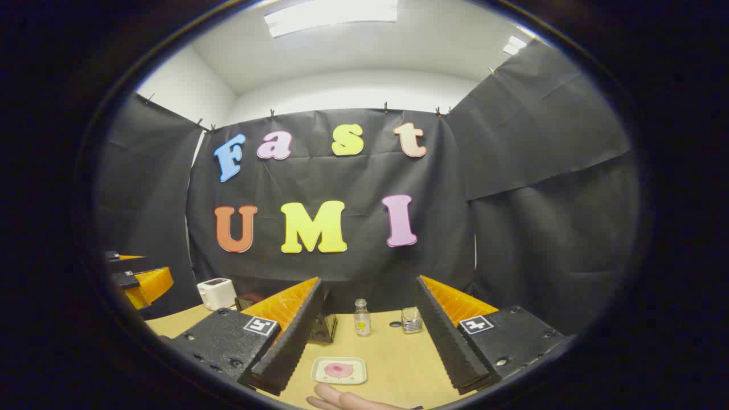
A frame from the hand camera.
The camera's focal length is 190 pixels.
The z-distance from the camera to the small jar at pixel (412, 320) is 0.59 metres.
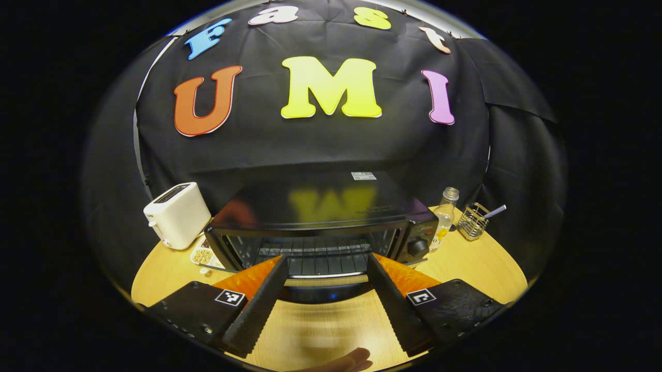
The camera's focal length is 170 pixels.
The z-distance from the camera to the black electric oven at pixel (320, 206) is 0.22 metres.
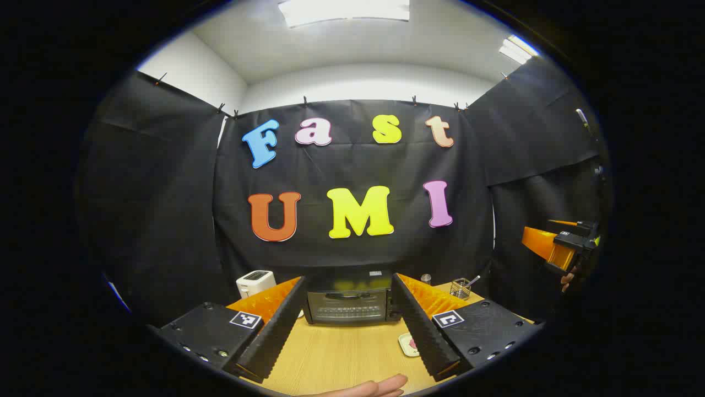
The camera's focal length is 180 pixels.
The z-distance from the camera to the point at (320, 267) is 0.82 metres.
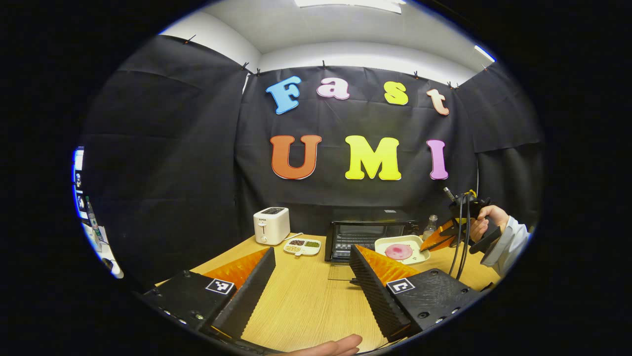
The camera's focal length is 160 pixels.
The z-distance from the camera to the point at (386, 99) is 0.84 metres.
